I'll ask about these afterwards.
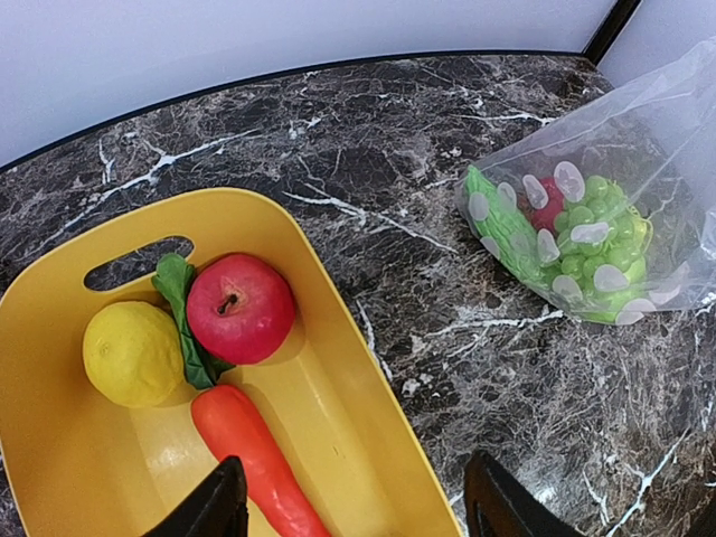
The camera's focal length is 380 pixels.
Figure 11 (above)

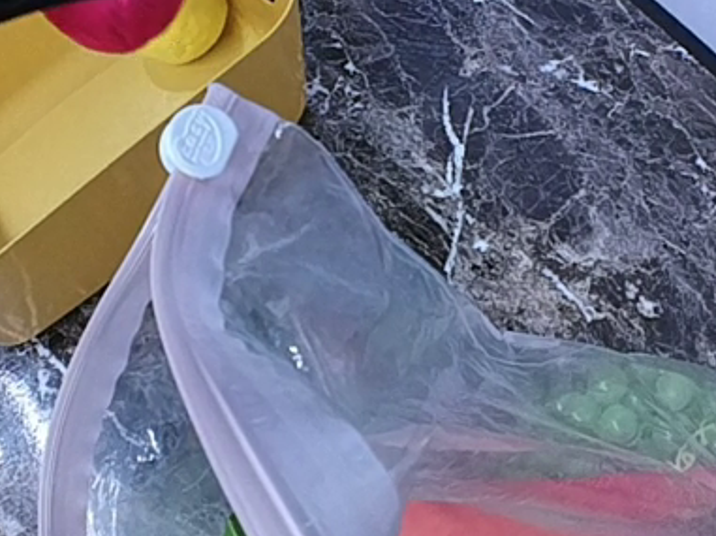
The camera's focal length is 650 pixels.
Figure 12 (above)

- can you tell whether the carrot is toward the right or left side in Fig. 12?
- right
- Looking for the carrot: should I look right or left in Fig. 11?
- left
